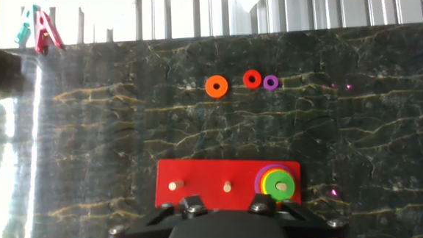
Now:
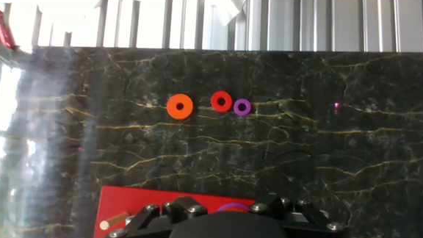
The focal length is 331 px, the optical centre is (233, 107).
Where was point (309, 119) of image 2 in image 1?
[330, 88]
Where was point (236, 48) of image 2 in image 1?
[259, 32]
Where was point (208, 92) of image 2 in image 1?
[240, 72]
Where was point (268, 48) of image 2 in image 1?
[287, 29]
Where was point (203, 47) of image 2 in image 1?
[230, 33]
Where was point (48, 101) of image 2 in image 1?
[99, 91]
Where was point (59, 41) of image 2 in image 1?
[102, 38]
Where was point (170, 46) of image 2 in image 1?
[201, 34]
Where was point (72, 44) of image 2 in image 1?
[114, 39]
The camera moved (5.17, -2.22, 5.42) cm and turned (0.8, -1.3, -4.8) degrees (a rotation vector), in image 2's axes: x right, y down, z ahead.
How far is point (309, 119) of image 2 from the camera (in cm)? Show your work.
In image 1: (330, 88)
Lens distortion: small
With the camera's turn undone = (330, 88) rotated by (-0.8, 1.3, 4.8) degrees = (339, 101)
Parallax in x = 339 - 309 = 30 px
Pixels from centre = 339 - 233 = 106 px
Depth = (focal length · move right - pixels from centre · move ahead) / parallax = (331 · 5.17 - 106 · 5.42) / 30 = (1711.27 - 574.52) / 30 = 1136.75 / 30 = 37.9 cm
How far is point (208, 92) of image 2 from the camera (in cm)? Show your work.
In image 1: (240, 72)
Lens distortion: small
With the camera's turn undone = (240, 72) rotated by (-0.8, 1.3, 4.8) degrees = (250, 78)
Parallax in x = 250 - 208 = 42 px
Pixels from centre = 250 - 233 = 17 px
Depth = (focal length · move right - pixels from centre · move ahead) / parallax = (331 · 5.17 - 17 · 5.42) / 42 = (1711.27 - 92.14) / 42 = 1619.13 / 42 = 38.6 cm
